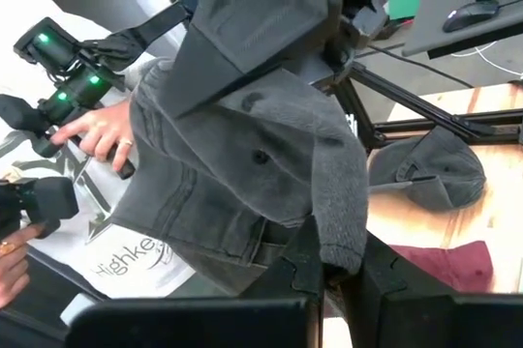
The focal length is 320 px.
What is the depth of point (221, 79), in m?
0.125
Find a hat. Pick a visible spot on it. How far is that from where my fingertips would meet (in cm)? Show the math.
Where the fingertips would meet: pixel (333, 227), depth ≈ 10.9 cm
Hat: pixel (427, 167), depth ≈ 59.8 cm
Ahead = object depth − fingertip depth = 59.8 − 10.9 = 48.9 cm
Right of the fingertips ≈ 22.6 cm
Down from the fingertips ≈ -3.0 cm
Straight-line distance = √(ahead² + right² + down²) = √(48.9² + 22.6² + (-3.0)²) = 54.0 cm
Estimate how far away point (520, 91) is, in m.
0.621
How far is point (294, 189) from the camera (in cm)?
13.9
